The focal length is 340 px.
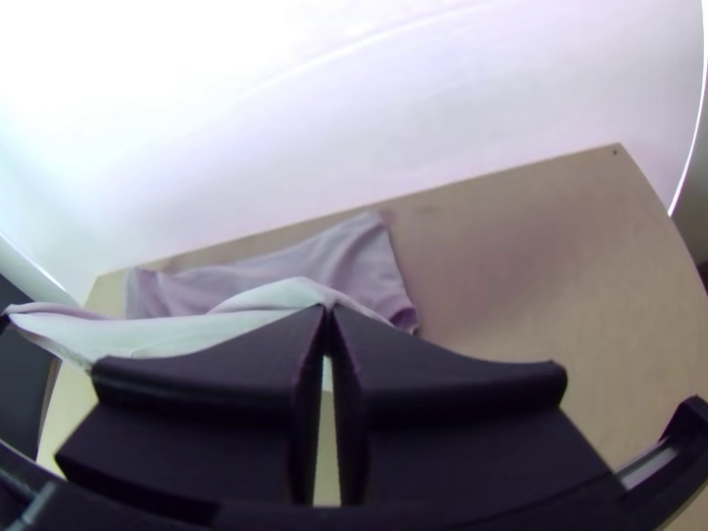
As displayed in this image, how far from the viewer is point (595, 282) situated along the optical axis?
0.284 meters

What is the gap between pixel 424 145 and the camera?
42.8 cm

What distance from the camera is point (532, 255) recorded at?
334mm

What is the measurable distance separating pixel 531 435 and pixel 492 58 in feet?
1.366

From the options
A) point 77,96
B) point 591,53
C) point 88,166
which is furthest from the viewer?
point 88,166

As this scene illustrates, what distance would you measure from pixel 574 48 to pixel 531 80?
8.1cm

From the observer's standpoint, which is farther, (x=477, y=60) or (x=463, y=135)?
(x=463, y=135)

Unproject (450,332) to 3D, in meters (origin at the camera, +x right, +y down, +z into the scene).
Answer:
(0.098, 0.070, 0.330)

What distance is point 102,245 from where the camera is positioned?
0.653 m

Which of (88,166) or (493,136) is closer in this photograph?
(493,136)

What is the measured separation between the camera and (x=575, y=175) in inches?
14.07

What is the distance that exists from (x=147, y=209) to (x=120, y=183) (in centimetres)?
7.6

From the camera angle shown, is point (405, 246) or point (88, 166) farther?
point (88, 166)

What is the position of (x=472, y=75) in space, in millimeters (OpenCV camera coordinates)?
(149, -225, 345)

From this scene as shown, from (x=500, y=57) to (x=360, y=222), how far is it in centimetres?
29.1

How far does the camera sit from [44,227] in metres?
0.619

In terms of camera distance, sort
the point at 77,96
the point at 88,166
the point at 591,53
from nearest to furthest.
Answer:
the point at 591,53, the point at 77,96, the point at 88,166

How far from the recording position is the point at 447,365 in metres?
0.052

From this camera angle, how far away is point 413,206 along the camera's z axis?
0.446 metres

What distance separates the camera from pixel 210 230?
0.585 meters

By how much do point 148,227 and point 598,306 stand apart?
2.425ft

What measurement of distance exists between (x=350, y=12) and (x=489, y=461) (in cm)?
39.6

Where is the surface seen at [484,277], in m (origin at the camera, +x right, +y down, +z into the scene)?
(0.141, 0.016, 0.347)
